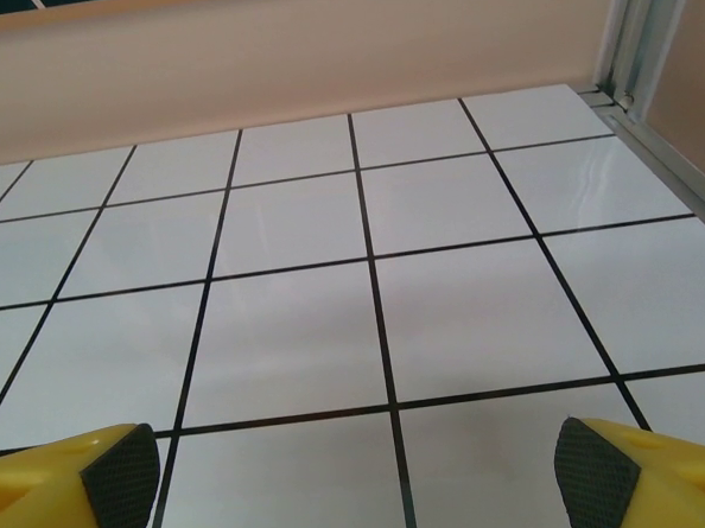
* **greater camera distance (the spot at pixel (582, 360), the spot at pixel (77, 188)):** the spot at pixel (77, 188)
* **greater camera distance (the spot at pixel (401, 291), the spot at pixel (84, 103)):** the spot at pixel (84, 103)
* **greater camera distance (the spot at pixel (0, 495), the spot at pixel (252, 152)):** the spot at pixel (252, 152)
